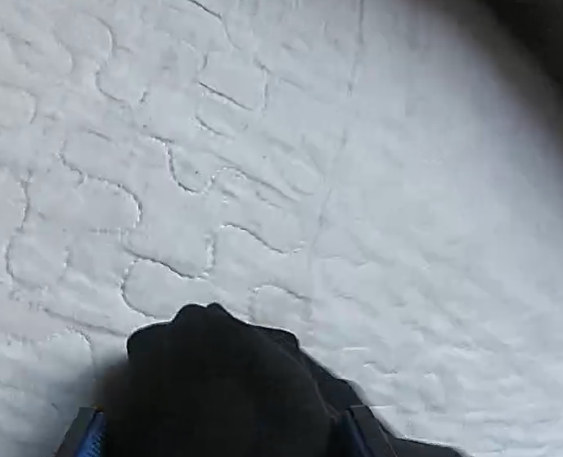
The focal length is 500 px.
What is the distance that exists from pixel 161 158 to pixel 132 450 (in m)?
0.086

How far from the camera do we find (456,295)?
0.224 meters

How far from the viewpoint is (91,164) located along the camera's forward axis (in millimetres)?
136

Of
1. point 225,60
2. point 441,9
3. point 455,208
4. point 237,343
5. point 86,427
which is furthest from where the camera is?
point 441,9

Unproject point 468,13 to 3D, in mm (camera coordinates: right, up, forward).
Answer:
(133, 153, 315)

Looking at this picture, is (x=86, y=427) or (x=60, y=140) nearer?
(x=86, y=427)

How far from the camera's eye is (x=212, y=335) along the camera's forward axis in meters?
0.118

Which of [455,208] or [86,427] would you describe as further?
[455,208]

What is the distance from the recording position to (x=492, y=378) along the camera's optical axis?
0.770 ft

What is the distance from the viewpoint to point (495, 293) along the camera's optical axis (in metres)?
0.246

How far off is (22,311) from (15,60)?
7.5 cm

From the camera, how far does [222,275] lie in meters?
0.152

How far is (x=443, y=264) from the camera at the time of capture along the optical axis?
222 mm

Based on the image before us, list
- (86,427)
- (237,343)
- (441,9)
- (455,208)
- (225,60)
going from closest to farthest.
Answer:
(86,427) → (237,343) → (225,60) → (455,208) → (441,9)

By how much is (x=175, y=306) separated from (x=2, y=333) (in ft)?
0.163

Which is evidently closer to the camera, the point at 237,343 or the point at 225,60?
the point at 237,343

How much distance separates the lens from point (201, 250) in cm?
15.0

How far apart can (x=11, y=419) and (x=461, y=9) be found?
0.344 meters

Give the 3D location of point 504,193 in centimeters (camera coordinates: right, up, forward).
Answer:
(13.0, 2.3, 27.3)

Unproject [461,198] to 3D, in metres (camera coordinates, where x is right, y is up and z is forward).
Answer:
(0.091, 0.017, 0.242)

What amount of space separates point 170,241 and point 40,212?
39mm

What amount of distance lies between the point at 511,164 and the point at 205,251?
0.723 ft

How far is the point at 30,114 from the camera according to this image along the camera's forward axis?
128mm
